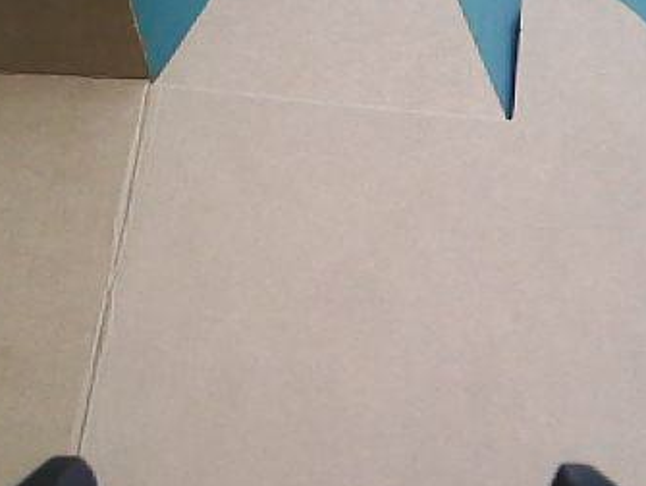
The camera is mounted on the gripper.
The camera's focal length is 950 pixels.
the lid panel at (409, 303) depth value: 0.441 metres
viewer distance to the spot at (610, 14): 0.527 metres
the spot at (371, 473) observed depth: 0.402 metres
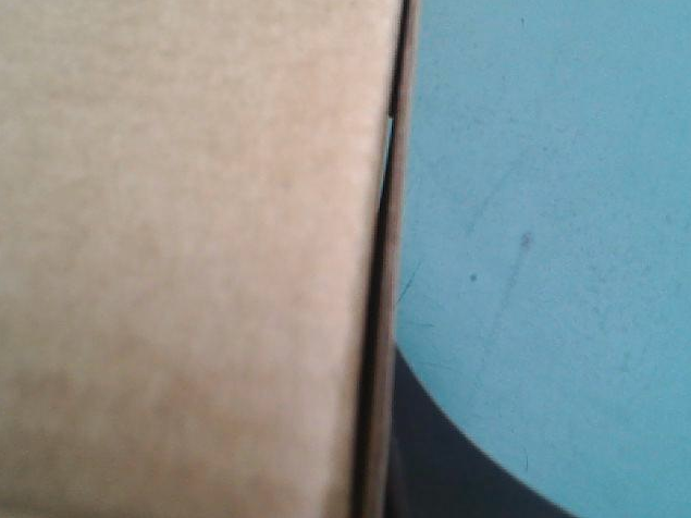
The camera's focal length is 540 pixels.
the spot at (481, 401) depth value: 0.298 metres
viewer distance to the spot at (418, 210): 0.319 metres
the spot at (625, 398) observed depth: 0.296 metres
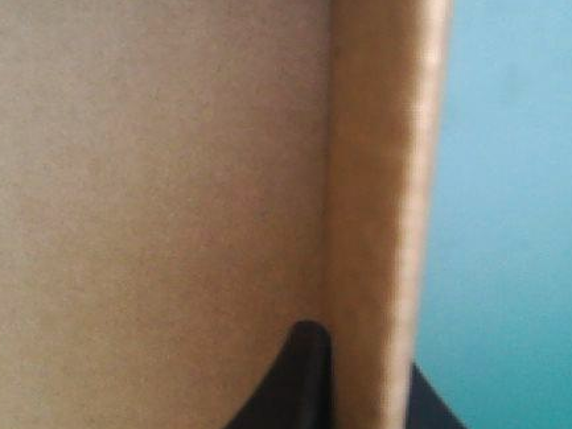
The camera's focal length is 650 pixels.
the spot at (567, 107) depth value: 0.200 metres
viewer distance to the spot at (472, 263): 0.204 metres
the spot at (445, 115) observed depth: 0.196 metres
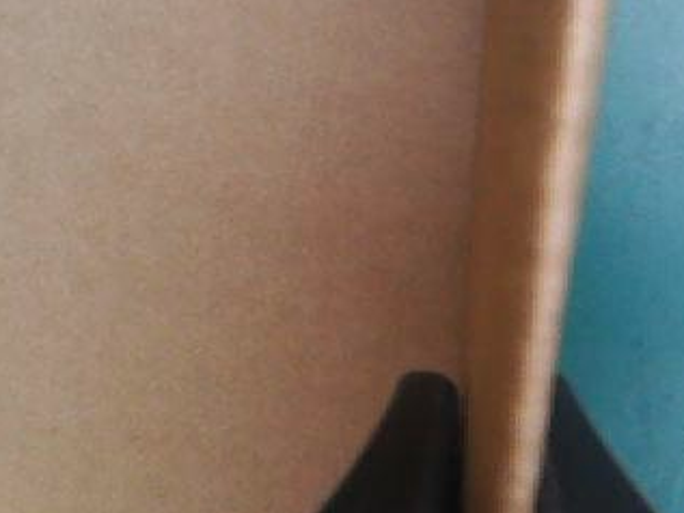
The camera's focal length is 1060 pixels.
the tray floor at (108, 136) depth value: 0.169 metres
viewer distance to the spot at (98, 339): 0.175 metres
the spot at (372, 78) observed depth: 0.160 metres
